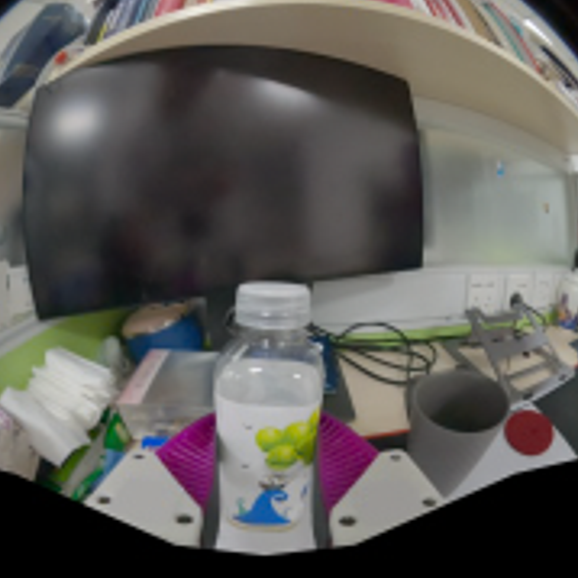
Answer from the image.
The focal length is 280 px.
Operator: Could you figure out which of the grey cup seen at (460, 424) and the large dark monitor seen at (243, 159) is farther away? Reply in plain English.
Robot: The large dark monitor is the farther one.
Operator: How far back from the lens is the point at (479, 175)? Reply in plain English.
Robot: The depth is 42.8 cm.
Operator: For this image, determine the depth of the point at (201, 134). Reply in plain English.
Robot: 26.4 cm from the camera.
